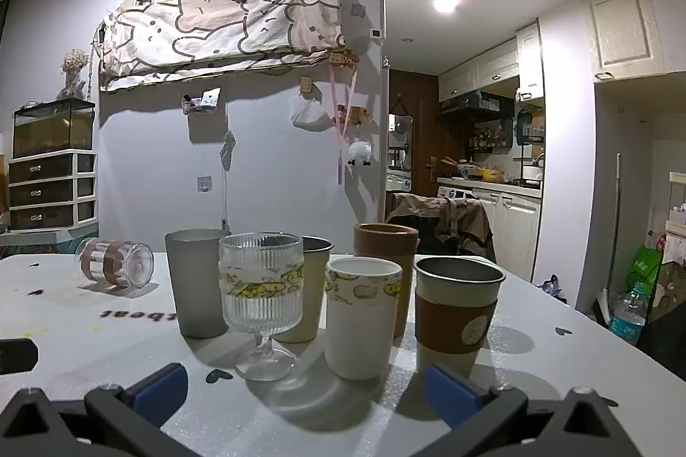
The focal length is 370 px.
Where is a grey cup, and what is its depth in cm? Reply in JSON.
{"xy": [193, 250], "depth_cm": 36.5}
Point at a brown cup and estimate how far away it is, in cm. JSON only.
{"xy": [393, 243], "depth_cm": 38.2}
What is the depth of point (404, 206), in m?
1.36
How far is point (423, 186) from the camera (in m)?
3.46
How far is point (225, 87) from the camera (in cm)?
123.5
